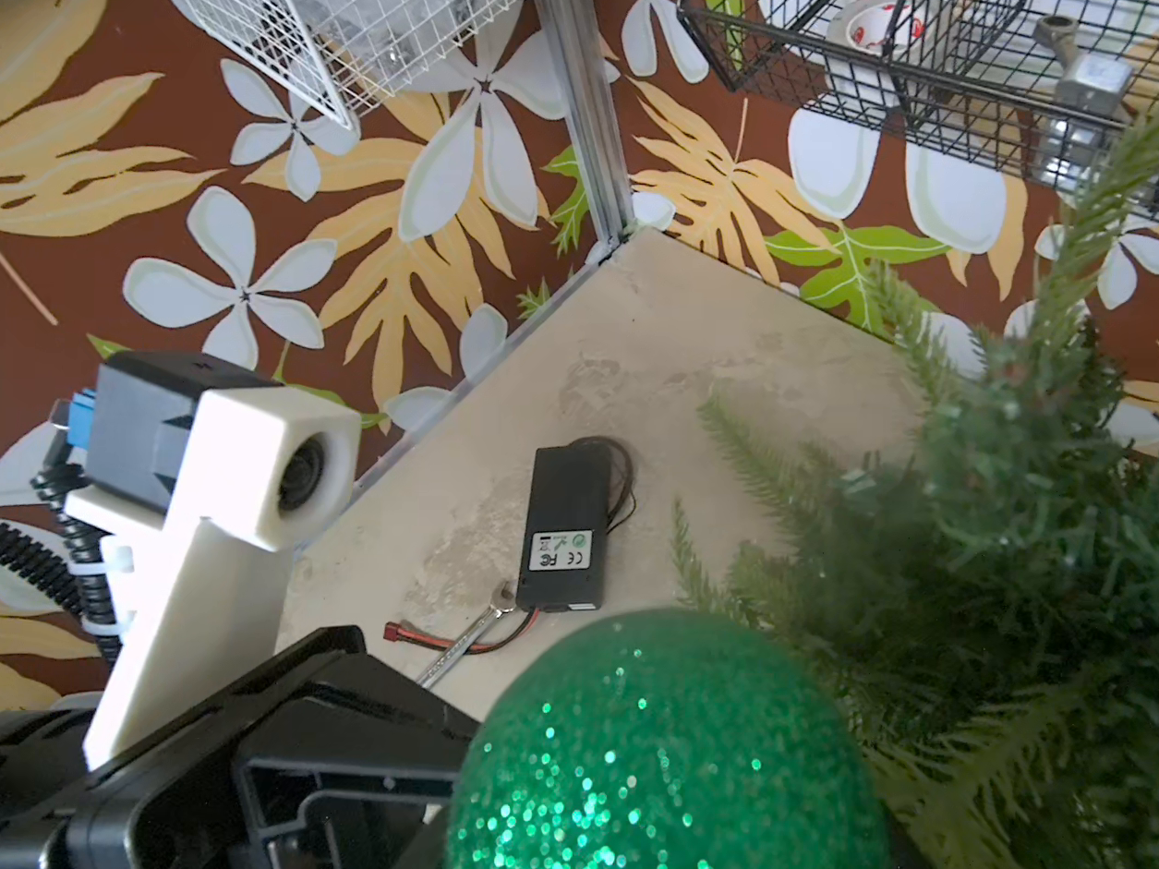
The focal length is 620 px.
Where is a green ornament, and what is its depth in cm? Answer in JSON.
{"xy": [670, 848], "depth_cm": 6.3}
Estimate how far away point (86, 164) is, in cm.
38.7
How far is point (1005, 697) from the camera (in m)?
0.142
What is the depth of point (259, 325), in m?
0.513
